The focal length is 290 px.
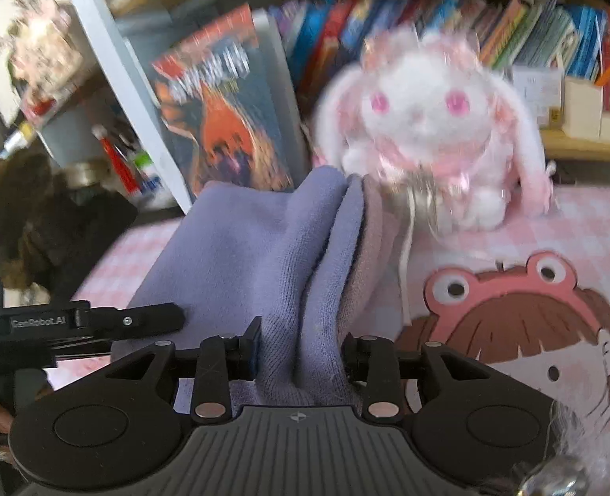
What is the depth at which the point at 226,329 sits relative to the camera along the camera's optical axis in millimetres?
153

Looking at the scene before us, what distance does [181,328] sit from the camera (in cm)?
15.4

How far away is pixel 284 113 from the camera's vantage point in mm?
252

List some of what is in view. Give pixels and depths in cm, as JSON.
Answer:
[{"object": "white shelf post", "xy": [121, 90], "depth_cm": 27.5}, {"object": "large book", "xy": [223, 122], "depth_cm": 26.7}]

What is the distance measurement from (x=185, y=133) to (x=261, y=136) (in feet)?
0.359

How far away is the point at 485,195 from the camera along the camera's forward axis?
20.2 centimetres

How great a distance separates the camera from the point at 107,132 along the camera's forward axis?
1.241 ft

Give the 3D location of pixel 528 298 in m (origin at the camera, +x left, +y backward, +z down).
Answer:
(-0.163, -0.166, 0.036)

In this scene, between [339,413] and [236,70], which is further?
[236,70]

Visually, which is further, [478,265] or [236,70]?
[236,70]

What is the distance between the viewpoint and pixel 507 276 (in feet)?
0.613

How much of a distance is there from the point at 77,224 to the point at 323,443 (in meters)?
0.572

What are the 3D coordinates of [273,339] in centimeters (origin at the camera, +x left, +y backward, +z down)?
(1.3, -11.5, 3.7)

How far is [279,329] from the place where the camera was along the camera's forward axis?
11.7 cm

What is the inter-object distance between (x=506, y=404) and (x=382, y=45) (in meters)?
0.232

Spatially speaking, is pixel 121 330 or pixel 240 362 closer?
pixel 240 362

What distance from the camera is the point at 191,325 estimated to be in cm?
15.6

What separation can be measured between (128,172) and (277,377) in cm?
45.8
